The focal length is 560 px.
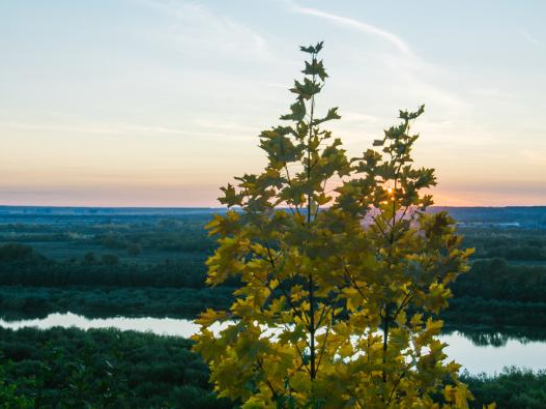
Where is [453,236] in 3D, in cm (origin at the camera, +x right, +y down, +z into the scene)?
(125, 22, 391)

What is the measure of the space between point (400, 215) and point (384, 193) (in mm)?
254

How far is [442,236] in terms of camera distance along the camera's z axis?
155 inches

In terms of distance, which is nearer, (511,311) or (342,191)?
(342,191)

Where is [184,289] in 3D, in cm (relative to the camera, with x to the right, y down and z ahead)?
(-638, 615, 4059)

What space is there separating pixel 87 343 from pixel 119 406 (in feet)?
23.4

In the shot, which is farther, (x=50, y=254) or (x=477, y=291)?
(x=50, y=254)

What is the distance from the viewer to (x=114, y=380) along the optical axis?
5.29m

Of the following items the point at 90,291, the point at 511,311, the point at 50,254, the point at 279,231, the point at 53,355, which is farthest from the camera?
the point at 50,254

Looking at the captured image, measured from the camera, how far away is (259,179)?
3712mm

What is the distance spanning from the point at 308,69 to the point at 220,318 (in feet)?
5.84

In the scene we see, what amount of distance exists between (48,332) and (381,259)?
2105cm

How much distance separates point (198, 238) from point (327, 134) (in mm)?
74886

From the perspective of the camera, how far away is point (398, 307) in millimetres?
4107

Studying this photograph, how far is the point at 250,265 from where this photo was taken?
3674mm

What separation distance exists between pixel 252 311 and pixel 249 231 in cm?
51

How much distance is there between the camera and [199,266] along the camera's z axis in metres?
48.0

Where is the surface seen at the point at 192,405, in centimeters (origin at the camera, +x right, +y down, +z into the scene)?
(-186, 464, 1293)

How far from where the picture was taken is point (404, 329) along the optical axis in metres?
3.82

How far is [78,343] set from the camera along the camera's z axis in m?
20.3

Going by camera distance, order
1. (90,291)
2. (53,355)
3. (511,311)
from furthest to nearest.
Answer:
1. (90,291)
2. (511,311)
3. (53,355)

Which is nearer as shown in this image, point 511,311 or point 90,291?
point 511,311

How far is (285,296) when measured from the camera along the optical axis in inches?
155
